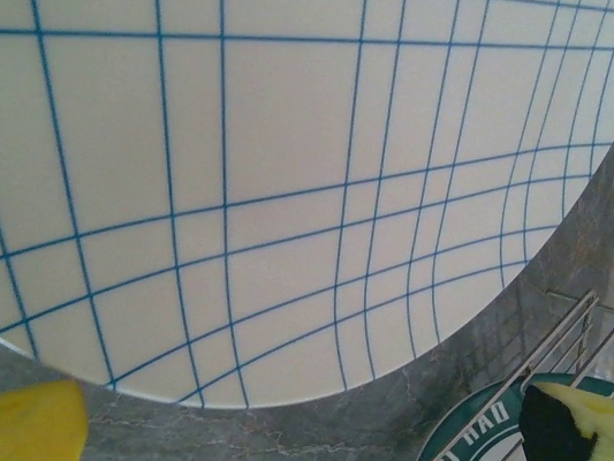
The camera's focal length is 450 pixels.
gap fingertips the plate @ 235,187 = 5.2cm.
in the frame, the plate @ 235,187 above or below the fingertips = Above.
